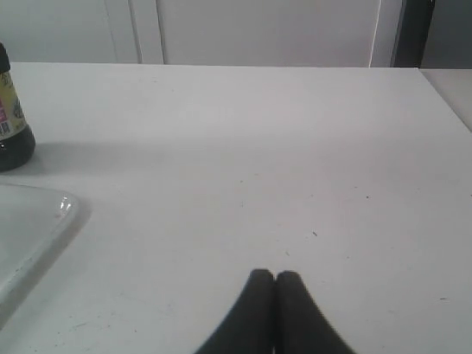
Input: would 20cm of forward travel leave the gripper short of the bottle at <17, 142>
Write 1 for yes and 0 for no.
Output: 1
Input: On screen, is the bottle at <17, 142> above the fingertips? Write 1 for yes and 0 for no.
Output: 1
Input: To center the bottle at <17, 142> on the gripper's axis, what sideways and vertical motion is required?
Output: left by 252mm; down by 34mm
